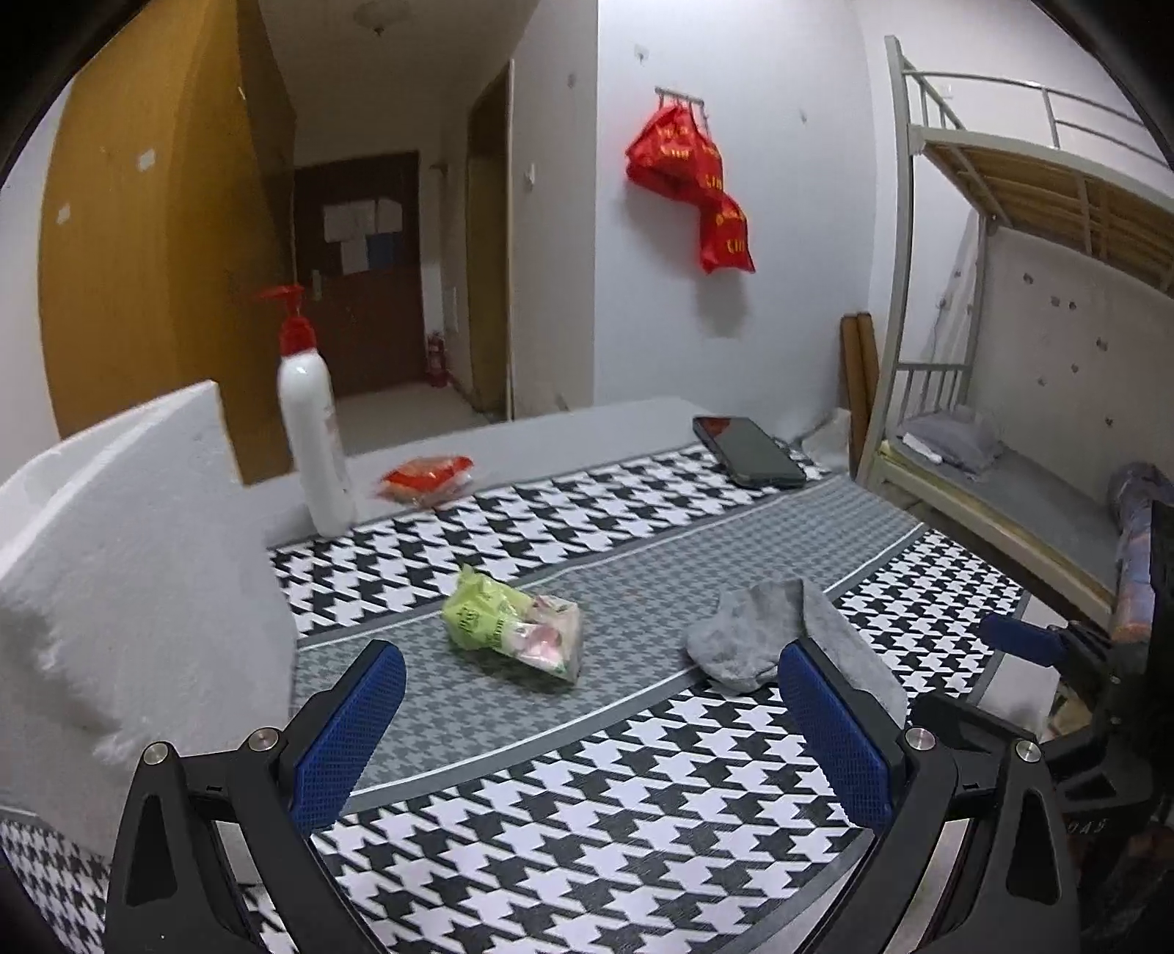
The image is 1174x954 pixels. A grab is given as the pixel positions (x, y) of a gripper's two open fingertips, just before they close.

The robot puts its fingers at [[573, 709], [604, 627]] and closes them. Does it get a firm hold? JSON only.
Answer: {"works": false, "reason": "slips"}

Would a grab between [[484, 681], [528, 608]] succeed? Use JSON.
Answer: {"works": true}

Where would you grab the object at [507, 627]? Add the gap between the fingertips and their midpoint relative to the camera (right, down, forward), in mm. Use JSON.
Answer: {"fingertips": [[432, 640], [597, 651]], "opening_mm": 90, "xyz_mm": [-41, 72, 227]}

